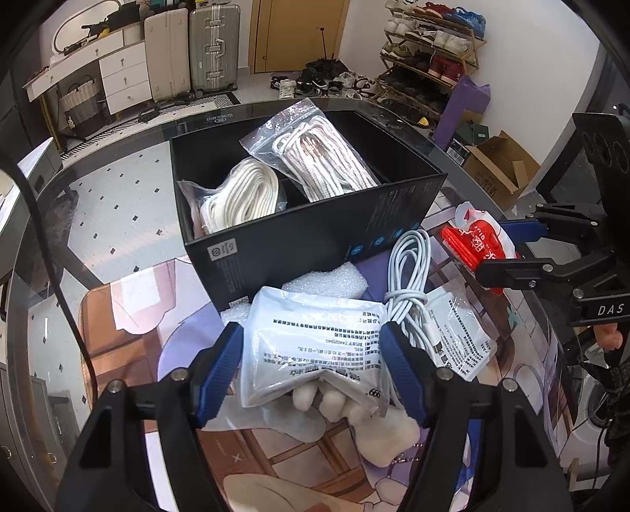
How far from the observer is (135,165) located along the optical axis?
2.759ft

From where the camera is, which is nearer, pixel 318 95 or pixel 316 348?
pixel 316 348

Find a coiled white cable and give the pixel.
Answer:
(410,272)

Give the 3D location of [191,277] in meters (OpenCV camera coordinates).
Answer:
(-0.090, 0.011, 0.161)

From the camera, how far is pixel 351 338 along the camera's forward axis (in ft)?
0.39

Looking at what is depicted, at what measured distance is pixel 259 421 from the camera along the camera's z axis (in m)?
0.12

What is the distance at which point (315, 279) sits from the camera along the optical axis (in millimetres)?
152

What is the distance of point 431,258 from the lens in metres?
0.20

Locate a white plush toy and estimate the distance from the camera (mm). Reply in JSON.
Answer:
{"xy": [378, 429], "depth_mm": 107}

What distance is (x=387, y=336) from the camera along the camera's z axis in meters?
0.10

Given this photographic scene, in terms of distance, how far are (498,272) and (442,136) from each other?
1412mm

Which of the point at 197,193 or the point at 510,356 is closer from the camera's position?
the point at 197,193

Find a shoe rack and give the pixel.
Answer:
(429, 47)

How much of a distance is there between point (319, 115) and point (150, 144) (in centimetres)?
29.2

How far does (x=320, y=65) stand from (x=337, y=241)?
230.7cm

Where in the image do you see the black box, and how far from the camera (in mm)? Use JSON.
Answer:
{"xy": [315, 232], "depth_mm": 127}

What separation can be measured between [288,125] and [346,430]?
223mm

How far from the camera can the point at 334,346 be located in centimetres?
11.4

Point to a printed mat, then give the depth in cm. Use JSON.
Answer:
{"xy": [130, 335], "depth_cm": 12.8}

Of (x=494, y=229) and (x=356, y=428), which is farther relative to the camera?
(x=494, y=229)

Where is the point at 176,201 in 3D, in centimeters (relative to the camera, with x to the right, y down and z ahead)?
(-6.7, -3.0, 10.2)

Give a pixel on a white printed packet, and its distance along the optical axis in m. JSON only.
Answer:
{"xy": [315, 347], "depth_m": 0.113}

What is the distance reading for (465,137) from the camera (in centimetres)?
101.3
